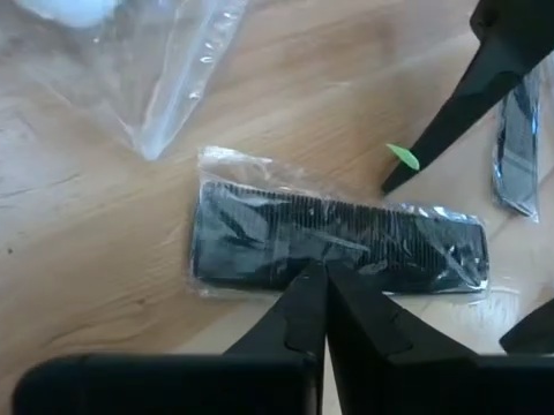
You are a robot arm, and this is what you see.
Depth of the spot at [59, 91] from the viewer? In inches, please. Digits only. 3.6
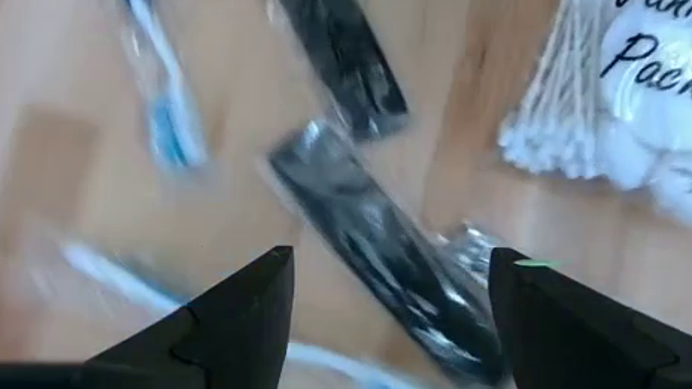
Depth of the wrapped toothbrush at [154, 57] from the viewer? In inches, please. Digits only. 8.2
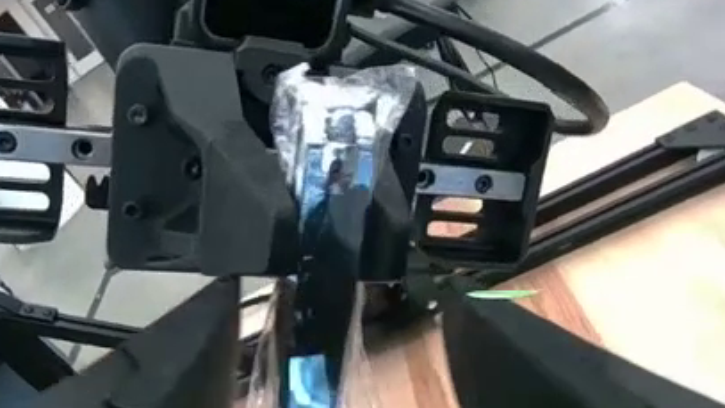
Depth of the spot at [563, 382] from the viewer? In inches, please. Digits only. 2.8
